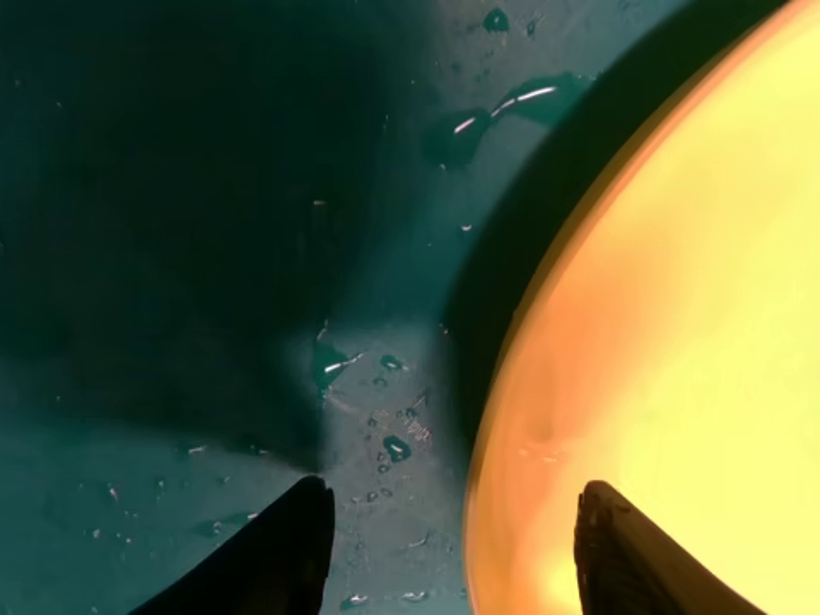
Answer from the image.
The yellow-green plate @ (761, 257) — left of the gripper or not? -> no
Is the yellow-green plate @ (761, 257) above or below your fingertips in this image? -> In the image, the yellow-green plate @ (761, 257) is above the fingertips.
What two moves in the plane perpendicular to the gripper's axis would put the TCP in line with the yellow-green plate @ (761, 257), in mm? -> Aligning the claw with the yellow-green plate @ (761, 257) in the gripper frame takes 57 millimeters to the right and 36 millimeters up.
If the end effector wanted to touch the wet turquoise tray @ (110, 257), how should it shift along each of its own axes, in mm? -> It's 51 millimeters to the left, 43 millimeters up and 6 millimeters forward.
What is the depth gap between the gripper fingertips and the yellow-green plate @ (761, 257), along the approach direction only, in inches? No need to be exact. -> 1 inch from the fingertips.
